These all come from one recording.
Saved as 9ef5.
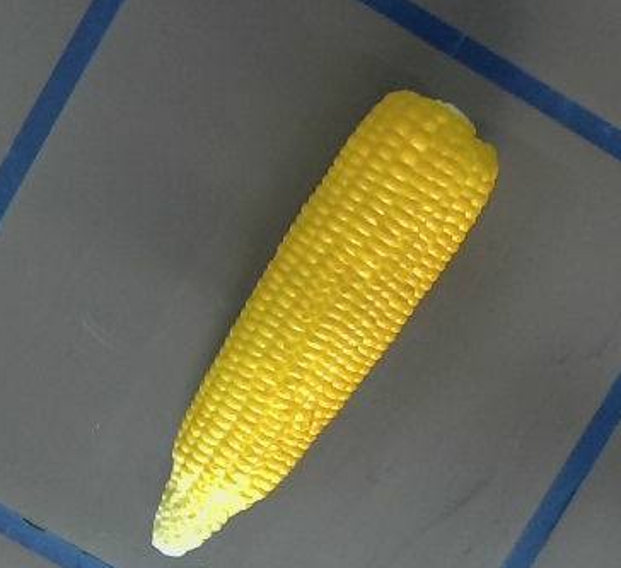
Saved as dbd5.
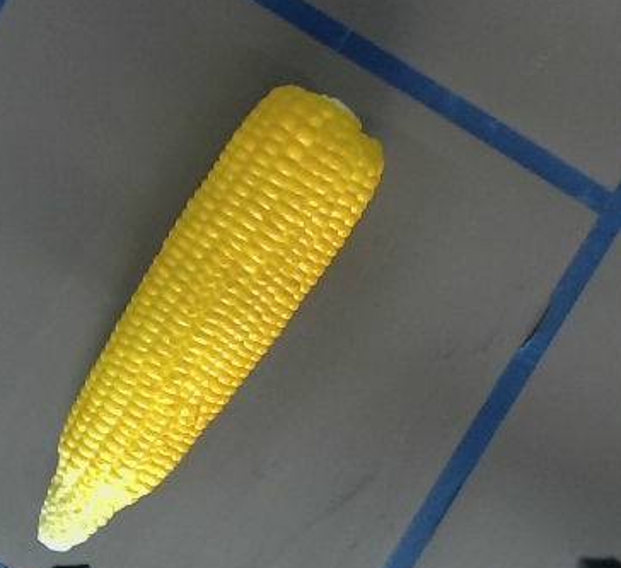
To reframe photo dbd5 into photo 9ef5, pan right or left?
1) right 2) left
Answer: 2
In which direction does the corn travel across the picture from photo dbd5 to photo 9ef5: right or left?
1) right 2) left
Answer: 1
